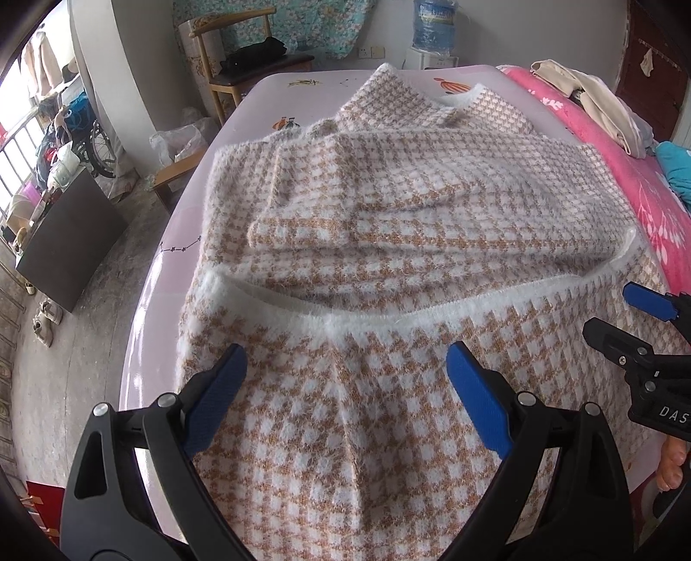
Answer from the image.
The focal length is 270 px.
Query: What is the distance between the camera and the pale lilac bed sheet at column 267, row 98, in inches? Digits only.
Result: 14.6
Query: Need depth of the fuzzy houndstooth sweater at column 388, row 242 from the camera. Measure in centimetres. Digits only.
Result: 15.6
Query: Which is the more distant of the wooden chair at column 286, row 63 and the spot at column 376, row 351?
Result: wooden chair at column 286, row 63
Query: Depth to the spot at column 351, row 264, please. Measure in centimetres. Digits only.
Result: 16.1
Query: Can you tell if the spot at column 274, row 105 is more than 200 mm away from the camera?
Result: Yes.
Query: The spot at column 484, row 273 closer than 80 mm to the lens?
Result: No.
